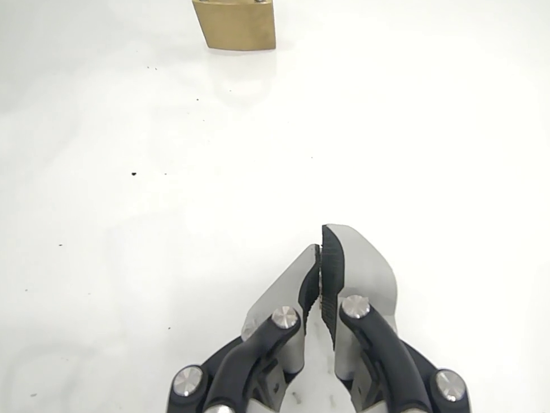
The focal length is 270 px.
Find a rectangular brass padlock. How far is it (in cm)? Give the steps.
Pixel: (233, 20)
Edge pixels: (193, 6), (273, 1)
Size in the image = √((273 - 193)² + (6 - 1)²) = 80 px
Actual size ≈ 4.6 cm
Depth = focal length × actual size / size in the image = 270 × 4.6 / 80 = 15.5 cm
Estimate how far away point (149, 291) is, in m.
0.14
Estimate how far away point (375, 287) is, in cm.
9.5
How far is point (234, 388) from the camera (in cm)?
6.5
